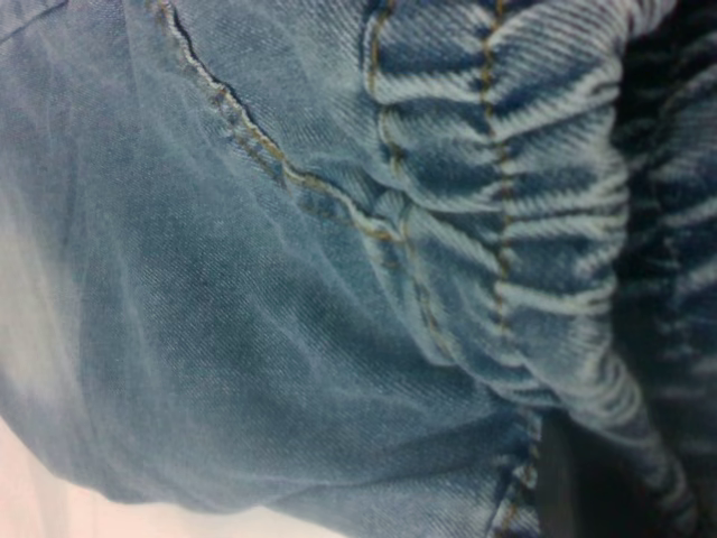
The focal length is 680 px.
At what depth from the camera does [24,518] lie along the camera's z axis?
55.9 centimetres
